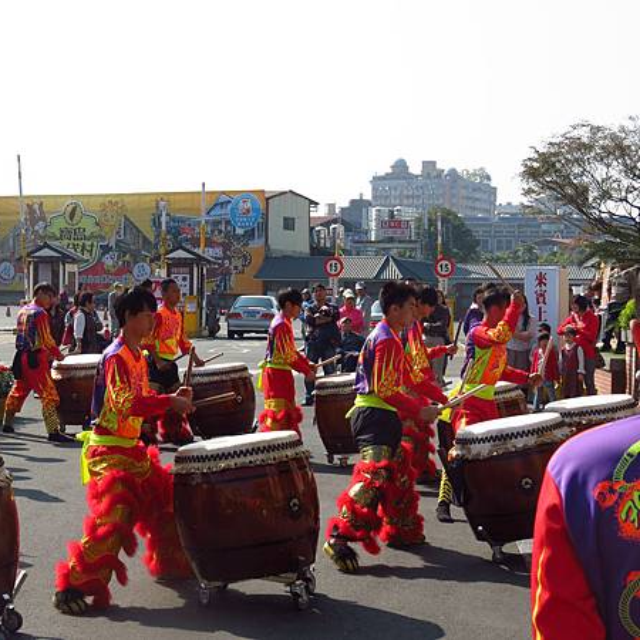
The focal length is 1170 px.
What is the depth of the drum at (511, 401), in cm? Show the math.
Edges: (505, 382), (505, 417)
Actual size ≈ 25.7 cm
Size in the image = 417 - 382 = 35 px
Distance = focal length × actual size / size in the image = 1170 × 25.7 / 35 = 859.1 cm
